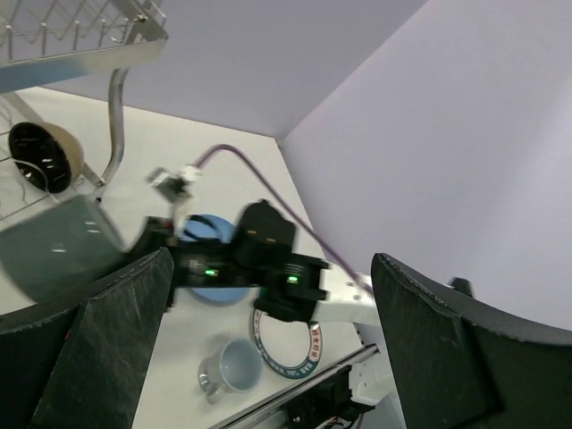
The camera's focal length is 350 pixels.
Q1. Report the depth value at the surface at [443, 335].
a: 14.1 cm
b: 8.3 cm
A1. b

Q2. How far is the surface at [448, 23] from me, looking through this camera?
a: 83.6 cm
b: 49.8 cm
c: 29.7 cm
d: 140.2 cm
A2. a

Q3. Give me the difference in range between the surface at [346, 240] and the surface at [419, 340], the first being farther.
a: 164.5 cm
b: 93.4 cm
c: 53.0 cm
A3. b

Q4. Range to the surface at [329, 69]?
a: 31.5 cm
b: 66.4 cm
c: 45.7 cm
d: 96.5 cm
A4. d

